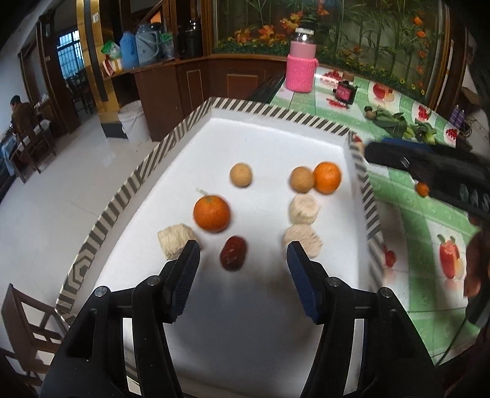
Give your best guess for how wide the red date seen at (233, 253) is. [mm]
It measures about 19 mm.
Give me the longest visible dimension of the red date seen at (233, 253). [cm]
Around 2.8 cm, longest side.
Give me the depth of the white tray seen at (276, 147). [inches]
Close to 9.7 in.
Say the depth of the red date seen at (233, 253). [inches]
The depth is 5.3 in.
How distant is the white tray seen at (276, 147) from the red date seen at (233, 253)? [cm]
About 16.4 cm apart.
